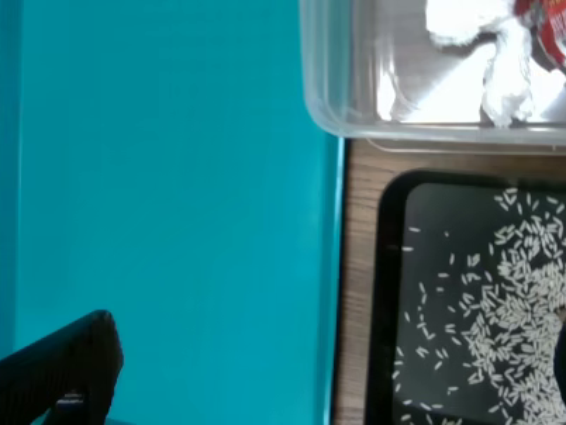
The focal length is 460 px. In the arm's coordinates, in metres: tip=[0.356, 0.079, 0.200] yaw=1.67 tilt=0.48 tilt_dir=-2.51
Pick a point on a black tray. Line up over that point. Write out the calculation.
Black tray: at (441, 201)
Going straight down, the gripper lands at: (420, 218)
Error right in the image ≈ 0.013 m
Error up in the image ≈ 0.011 m
Image right, in the arm's axes = (cos(yaw), sin(yaw)) = (cos(1.67), sin(1.67)) = (-0.099, 0.995)
Image up, in the arm's axes = (-sin(yaw), cos(yaw)) = (-0.995, -0.099)
Move = error right · image right + error up · image up = 0.013 · (-0.099, 0.995) + 0.011 · (-0.995, -0.099) = (-0.012, 0.012) m
Goal = tip + move = (0.356, 0.079) + (-0.012, 0.012) = (0.344, 0.091) m
Distance to move = √((-0.012)² + 0.012²) = 0.017 m
Lined up before moving (within 0.02 m)? 0.017 < 0.02, so yes
